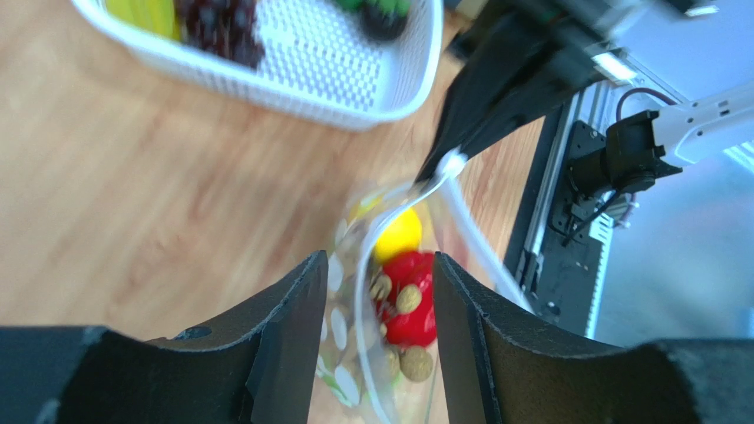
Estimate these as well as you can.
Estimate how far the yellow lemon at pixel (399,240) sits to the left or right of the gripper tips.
1.5 centimetres right
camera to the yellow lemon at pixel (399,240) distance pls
~34.6 centimetres
